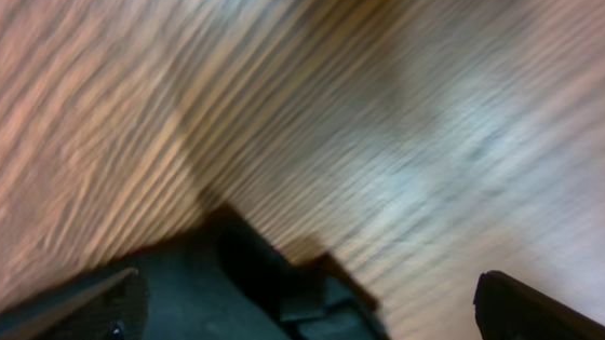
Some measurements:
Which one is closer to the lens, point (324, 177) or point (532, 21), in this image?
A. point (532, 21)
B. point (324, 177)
A
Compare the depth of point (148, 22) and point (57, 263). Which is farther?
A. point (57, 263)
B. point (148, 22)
A
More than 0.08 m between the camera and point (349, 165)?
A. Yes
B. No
A
